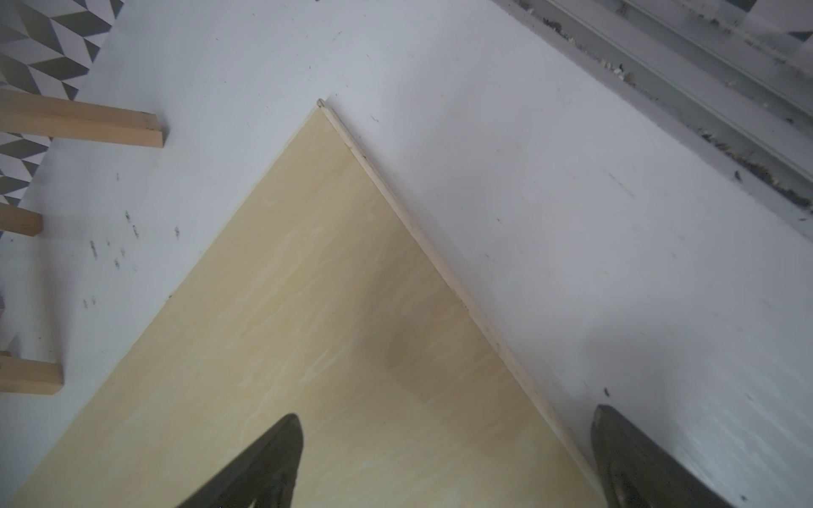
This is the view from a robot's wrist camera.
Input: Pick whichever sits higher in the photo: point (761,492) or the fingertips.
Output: the fingertips
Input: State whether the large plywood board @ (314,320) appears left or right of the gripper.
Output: left
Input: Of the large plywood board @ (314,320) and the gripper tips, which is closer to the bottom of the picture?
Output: the gripper tips
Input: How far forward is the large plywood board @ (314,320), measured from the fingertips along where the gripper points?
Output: 46 mm
